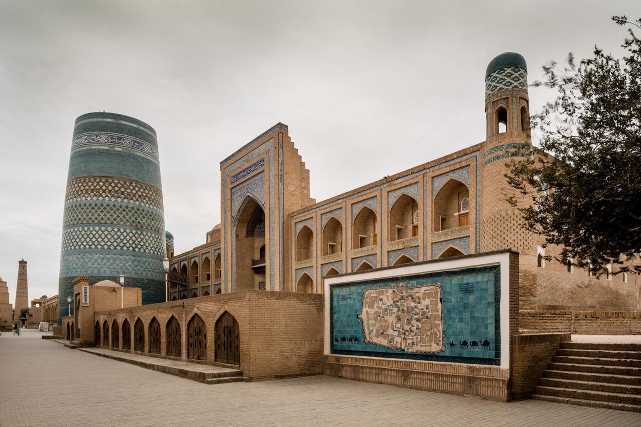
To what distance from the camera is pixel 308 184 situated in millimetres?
23016

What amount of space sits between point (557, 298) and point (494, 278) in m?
8.39

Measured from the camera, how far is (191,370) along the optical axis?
9.66 metres

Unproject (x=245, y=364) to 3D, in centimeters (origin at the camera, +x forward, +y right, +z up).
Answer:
(920, -140, -282)

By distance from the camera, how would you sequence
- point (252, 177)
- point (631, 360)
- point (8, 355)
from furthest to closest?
point (252, 177), point (8, 355), point (631, 360)

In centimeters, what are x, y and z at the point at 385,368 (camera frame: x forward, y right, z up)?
(847, 112, -267)

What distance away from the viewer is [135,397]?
741 cm

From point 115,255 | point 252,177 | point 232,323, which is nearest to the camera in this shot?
point 232,323

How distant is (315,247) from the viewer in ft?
68.9

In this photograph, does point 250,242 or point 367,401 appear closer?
point 367,401

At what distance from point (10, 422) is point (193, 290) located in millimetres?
28605

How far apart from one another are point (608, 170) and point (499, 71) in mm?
8830

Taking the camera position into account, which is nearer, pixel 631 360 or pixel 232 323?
pixel 631 360

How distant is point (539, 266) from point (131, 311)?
13023 millimetres

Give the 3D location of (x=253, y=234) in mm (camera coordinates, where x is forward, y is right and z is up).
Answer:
(26484, -3596, -1118)

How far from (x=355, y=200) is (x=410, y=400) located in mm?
12942

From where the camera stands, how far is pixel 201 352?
37.0ft

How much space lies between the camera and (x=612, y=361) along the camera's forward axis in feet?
22.7

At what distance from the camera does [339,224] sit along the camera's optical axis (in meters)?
21.2

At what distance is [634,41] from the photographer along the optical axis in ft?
19.7

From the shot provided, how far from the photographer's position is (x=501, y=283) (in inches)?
275

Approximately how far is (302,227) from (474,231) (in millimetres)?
9089

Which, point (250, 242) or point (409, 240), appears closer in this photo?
point (409, 240)
